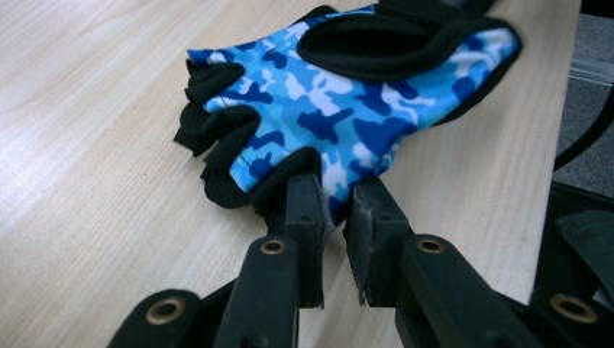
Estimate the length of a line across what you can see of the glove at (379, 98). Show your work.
Physical size ≈ 9.9 cm
Opposite edges: (209, 153), (518, 54)
Size in pixels = sqrt((518 - 209)^2 + (153 - 54)^2) = 324 px
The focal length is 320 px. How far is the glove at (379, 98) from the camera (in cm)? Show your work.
Distance from the camera = focal length * physical size / size in pixels = 320 * 9.9 / 324 = 9.8 cm
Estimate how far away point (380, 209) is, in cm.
7.7
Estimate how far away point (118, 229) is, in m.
0.13
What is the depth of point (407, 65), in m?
0.09
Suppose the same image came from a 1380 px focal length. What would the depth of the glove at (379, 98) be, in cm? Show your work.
Distance from the camera = focal length * physical size / size in pixels = 1380 * 9.9 / 324 = 42.2 cm
